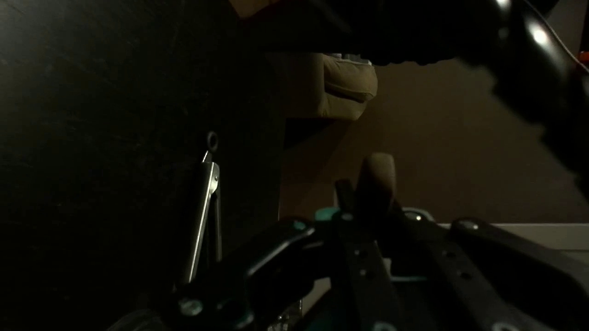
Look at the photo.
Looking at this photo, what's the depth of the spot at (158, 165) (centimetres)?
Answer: 29.3 centimetres.
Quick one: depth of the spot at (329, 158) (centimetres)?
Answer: 210.1 centimetres.
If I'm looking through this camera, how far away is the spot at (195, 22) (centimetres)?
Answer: 35.2 centimetres.
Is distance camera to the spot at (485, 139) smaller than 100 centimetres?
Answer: No.
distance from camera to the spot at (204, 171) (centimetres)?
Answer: 34.4 centimetres.
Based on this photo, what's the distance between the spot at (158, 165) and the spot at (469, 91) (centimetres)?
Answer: 201.9 centimetres.
